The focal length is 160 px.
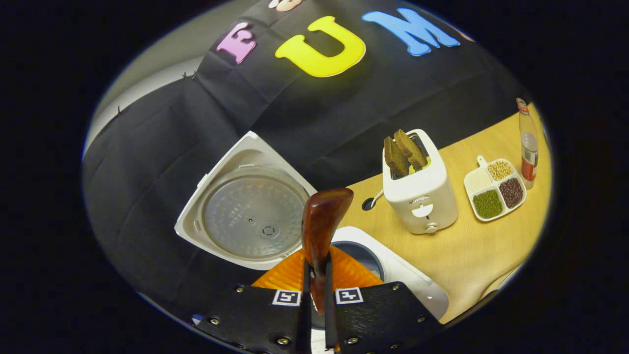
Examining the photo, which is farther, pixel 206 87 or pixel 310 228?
pixel 206 87

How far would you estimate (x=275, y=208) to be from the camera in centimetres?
24.5

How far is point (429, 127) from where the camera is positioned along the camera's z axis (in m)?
0.50

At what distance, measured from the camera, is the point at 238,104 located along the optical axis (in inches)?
28.45

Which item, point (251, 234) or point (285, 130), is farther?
point (285, 130)

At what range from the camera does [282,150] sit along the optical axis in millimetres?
816

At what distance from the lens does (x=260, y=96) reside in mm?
658

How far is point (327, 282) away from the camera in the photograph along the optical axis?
0.08 metres

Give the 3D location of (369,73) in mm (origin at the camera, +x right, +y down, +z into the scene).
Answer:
(202, -451, 449)

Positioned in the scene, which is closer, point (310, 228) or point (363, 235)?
point (310, 228)

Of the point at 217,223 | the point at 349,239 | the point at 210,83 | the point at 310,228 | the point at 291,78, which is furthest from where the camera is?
the point at 210,83

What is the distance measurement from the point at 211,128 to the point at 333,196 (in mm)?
1060

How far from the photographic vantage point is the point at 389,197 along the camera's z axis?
265 millimetres

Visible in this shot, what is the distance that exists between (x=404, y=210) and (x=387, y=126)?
1.558 ft

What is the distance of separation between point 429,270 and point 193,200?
45.4cm

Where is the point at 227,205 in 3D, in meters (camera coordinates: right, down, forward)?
(-0.137, 0.047, 0.216)

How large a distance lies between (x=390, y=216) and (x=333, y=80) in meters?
0.59

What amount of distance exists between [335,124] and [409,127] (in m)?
0.32

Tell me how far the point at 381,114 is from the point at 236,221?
63.6cm

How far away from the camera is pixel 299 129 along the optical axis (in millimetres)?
715

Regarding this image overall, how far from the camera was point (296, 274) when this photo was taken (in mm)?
89

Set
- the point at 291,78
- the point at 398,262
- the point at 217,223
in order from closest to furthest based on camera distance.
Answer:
the point at 398,262 < the point at 217,223 < the point at 291,78

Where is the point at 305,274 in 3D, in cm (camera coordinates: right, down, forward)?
(-0.7, 7.3, 9.0)
